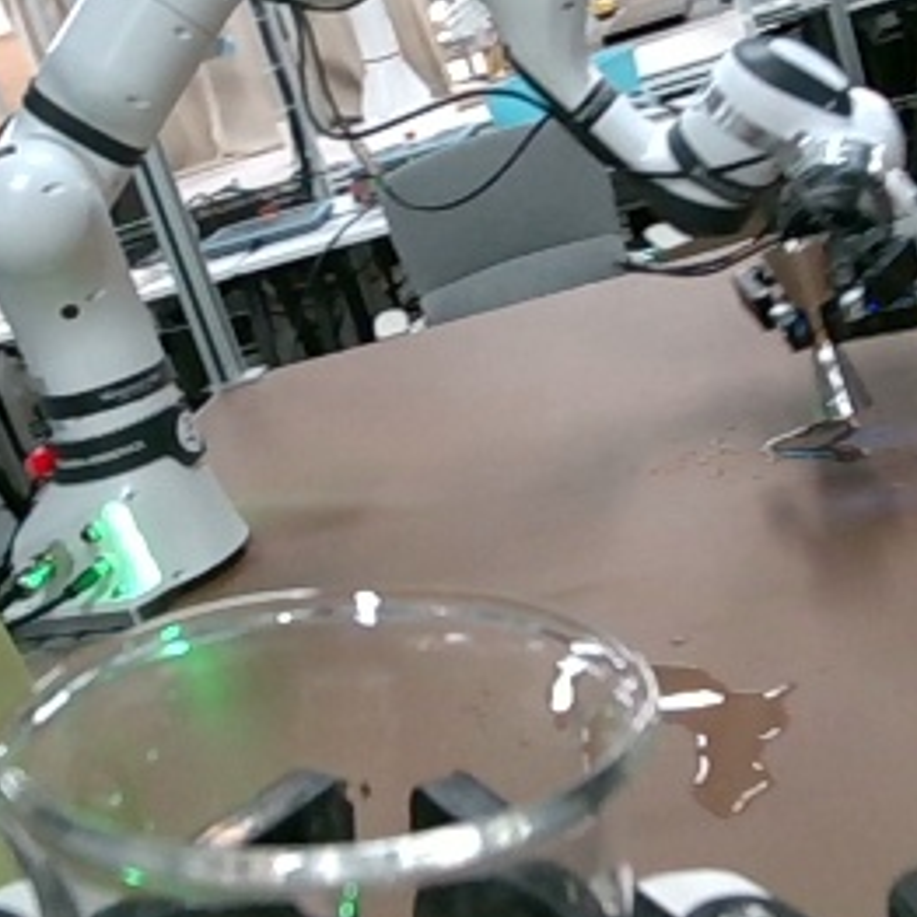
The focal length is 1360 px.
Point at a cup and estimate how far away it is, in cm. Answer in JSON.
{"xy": [306, 820], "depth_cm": 13.8}
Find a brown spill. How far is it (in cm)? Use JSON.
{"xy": [733, 726], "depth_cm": 71.8}
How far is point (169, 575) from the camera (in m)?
1.118
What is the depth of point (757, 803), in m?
0.652
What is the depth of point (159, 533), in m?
1.117
